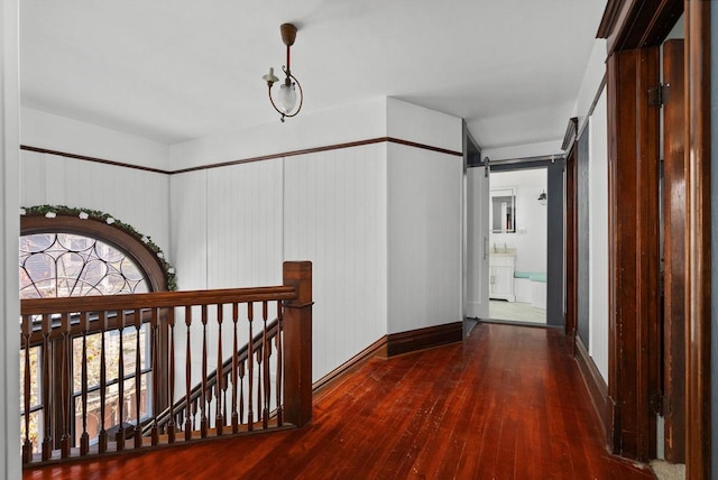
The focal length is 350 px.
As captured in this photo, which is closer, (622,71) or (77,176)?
(622,71)

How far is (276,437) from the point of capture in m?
1.92

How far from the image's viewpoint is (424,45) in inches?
97.4

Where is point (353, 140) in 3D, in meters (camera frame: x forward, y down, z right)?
(3.57, -1.01, -0.05)

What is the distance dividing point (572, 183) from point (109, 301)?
4.21m

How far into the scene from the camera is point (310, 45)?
2482 mm

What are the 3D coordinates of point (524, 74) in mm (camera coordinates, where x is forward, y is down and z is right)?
(2881, -1363, 1363)

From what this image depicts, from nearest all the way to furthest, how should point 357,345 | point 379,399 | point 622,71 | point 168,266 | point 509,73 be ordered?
point 622,71 < point 379,399 < point 509,73 < point 357,345 < point 168,266

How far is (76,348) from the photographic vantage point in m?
4.07

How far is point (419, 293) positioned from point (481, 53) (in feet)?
7.22

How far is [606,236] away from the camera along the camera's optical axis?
6.88ft

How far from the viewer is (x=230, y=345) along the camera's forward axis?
441 centimetres

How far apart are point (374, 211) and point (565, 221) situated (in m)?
2.23

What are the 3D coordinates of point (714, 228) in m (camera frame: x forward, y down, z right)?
(0.77, -0.03, 0.78)

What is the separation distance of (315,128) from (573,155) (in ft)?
8.81

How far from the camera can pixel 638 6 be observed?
143 centimetres

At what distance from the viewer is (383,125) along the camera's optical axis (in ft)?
11.2

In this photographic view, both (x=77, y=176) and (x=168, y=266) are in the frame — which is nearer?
(x=77, y=176)

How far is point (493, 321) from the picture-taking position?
15.8ft

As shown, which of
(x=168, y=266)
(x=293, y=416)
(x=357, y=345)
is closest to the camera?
(x=293, y=416)

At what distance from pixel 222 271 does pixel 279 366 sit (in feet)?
9.65

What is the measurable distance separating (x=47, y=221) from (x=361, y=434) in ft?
13.3

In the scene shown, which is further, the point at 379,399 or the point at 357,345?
the point at 357,345
